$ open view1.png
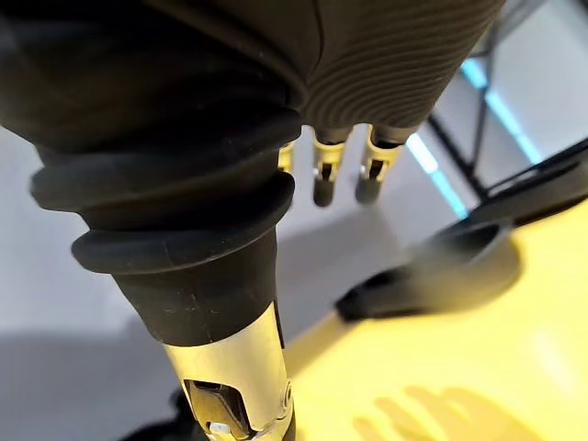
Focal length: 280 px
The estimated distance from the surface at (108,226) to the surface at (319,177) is 13.0 centimetres.
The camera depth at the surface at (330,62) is 6.7 centimetres.
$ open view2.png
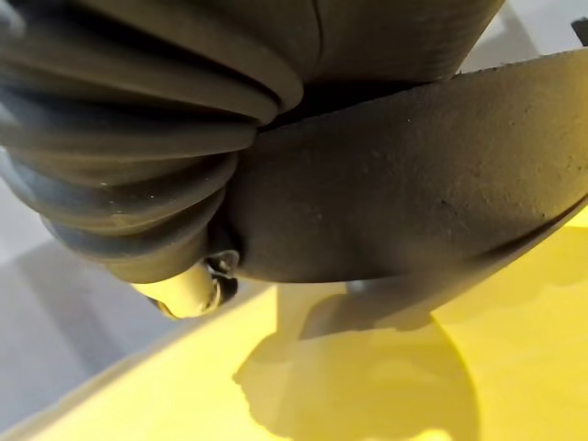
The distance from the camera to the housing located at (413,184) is 8.9 centimetres.
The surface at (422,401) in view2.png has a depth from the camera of 10.6 centimetres.
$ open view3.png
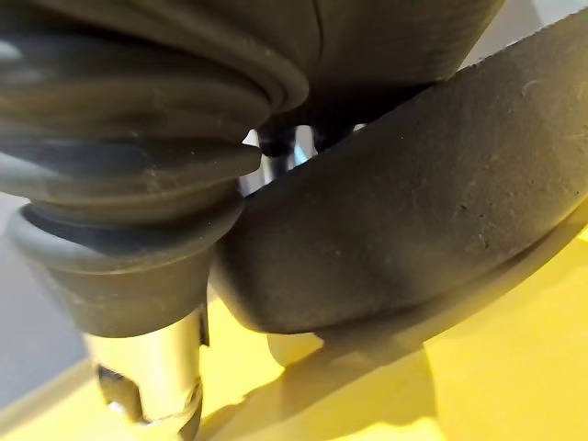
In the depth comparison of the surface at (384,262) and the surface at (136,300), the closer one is the surface at (136,300).
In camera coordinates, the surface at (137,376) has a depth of 7.4 centimetres.
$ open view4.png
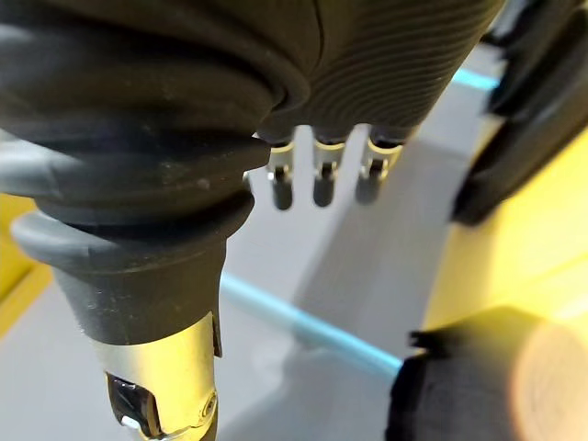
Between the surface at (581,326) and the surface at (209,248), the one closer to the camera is the surface at (209,248).
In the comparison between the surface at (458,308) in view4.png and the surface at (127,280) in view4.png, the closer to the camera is the surface at (127,280) in view4.png.
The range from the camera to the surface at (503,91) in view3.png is 8.1 centimetres.
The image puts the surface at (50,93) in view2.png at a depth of 3.9 centimetres.
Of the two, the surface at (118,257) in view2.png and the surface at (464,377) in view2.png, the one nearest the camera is the surface at (118,257) in view2.png.
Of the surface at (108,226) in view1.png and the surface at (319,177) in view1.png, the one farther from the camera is the surface at (319,177) in view1.png.
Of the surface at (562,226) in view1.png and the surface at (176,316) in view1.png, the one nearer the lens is the surface at (176,316) in view1.png.
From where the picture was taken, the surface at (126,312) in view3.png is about 6.5 centimetres away.
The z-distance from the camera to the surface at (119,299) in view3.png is 6.4 centimetres.
